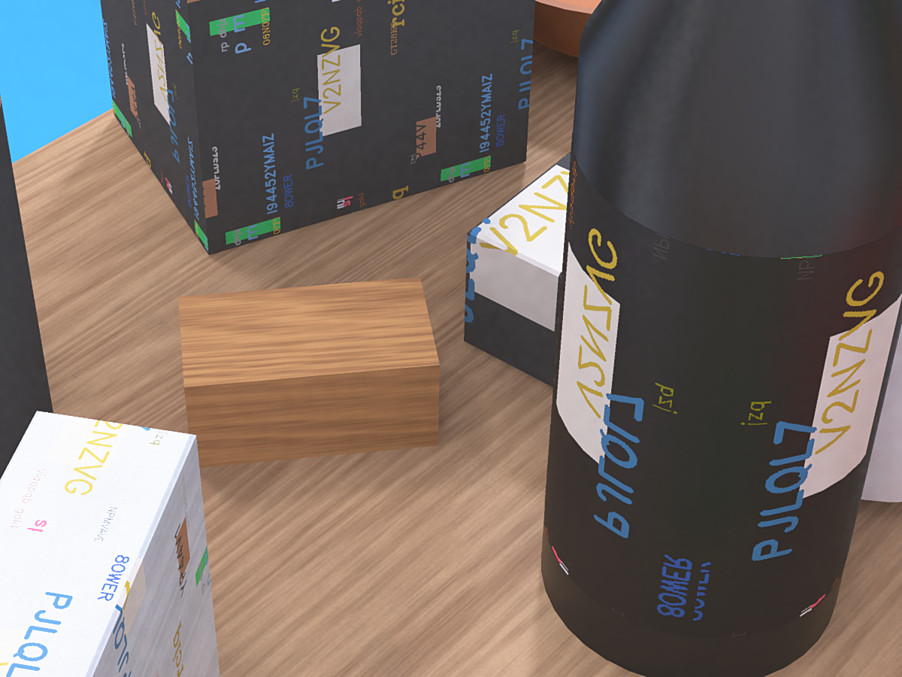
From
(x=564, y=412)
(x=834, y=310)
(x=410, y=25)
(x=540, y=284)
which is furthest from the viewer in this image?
(x=410, y=25)

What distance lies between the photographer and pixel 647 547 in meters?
0.354

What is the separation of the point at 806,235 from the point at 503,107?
0.671 feet

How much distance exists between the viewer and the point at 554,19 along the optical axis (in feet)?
1.712

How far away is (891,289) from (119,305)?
0.701 feet

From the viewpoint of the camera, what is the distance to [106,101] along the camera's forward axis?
6.571 ft

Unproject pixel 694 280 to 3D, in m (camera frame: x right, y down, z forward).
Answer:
(0.041, -0.010, 0.310)

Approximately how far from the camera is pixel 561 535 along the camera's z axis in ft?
1.231

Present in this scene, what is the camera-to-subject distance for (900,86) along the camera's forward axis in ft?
0.966

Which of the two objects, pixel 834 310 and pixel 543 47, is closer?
pixel 834 310

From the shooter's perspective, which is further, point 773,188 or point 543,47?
point 543,47

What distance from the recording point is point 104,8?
499mm

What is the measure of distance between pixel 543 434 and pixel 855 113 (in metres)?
0.157

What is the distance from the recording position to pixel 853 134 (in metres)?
0.292

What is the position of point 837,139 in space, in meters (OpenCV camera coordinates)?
(0.061, -0.031, 0.291)

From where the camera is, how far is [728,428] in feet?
1.080

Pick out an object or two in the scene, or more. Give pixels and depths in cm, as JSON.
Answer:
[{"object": "block", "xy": [309, 371], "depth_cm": 40.9}]

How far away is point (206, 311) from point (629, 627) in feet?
0.405
